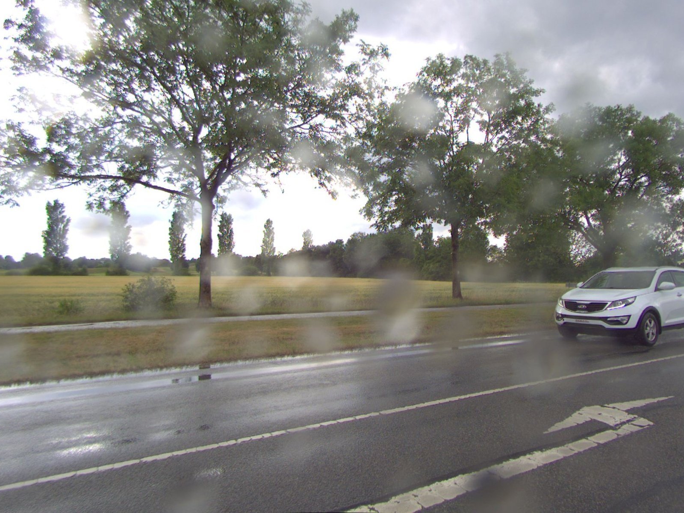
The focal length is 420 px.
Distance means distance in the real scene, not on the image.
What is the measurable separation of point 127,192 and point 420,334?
13710 millimetres

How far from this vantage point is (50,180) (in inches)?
550

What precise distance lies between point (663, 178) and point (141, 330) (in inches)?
1094

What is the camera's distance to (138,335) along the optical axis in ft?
31.3

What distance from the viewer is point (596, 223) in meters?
28.6

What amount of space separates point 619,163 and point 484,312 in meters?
20.2

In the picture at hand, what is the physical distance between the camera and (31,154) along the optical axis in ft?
38.7

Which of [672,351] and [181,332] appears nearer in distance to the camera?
[672,351]

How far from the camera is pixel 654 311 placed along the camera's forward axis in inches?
361

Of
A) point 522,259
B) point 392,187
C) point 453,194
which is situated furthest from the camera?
point 522,259

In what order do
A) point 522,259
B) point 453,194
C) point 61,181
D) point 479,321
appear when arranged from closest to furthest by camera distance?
point 479,321 < point 61,181 < point 453,194 < point 522,259

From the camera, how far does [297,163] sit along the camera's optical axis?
434 inches

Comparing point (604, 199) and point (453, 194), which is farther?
point (604, 199)

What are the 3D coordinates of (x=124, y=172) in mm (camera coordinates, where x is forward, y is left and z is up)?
(14331, 7452, 2768)

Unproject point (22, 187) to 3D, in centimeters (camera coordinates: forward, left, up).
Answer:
(1370, 1054, 219)

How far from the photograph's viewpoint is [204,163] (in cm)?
1834

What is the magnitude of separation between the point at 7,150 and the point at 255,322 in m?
7.91

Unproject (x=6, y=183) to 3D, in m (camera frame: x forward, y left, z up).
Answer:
(13.52, 10.91, 2.27)

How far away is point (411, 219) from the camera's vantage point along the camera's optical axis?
1907 centimetres

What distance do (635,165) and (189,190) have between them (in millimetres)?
25137

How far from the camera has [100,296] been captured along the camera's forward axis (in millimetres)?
23262

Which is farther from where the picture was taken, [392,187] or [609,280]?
[392,187]

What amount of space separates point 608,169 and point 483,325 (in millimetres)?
23984
